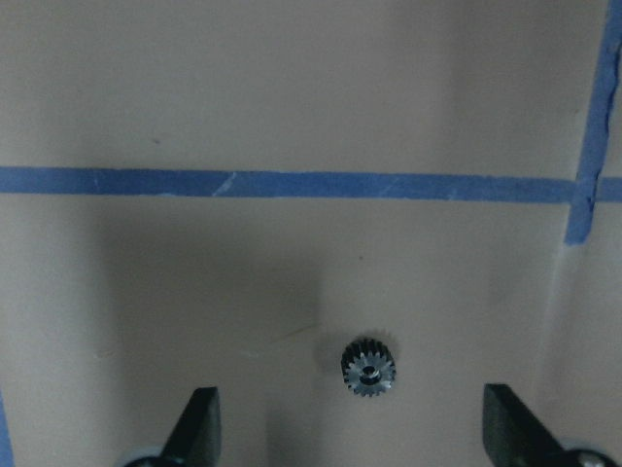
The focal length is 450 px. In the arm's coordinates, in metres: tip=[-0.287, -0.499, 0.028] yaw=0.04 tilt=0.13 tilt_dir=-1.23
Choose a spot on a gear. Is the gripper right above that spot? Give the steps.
Gear: pixel (367, 365)
Spot straight below the gripper: (341, 359)
Error right in the picture ~ 0.010 m
Error up in the picture ~ 0.000 m
Picture right, in the arm's axes = (cos(yaw), sin(yaw)) = (cos(0.04), sin(0.04)) = (0.999, 0.040)
Picture up, in the arm's axes = (-sin(yaw), cos(yaw)) = (-0.040, 0.999)
Move = error right * picture right + error up * picture up = 0.010 * (0.999, 0.040) + 0.000 * (-0.040, 0.999) = (0.010, 0.000) m
Goal = tip + move = (-0.287, -0.499) + (0.010, 0.000) = (-0.277, -0.499) m
Distance to move = sqrt(0.010**2 + 0.000**2) = 0.010 m
Lined up (within 0.02 m)? 0.010 < 0.02, so yes
